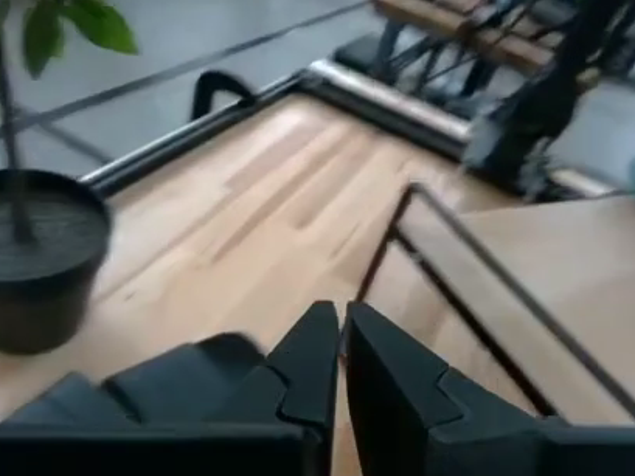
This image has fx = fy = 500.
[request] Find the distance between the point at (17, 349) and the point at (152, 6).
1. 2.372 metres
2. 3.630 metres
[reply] 2. 3.630 metres
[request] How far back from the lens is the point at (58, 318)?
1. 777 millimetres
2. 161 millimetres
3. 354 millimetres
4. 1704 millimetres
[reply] 3. 354 millimetres
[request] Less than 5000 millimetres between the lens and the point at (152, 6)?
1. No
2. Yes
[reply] 2. Yes
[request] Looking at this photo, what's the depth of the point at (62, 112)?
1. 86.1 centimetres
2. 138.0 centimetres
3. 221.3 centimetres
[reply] 3. 221.3 centimetres
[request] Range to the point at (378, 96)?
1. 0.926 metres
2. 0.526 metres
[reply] 1. 0.926 metres
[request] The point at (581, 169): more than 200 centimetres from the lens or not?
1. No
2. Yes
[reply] 1. No
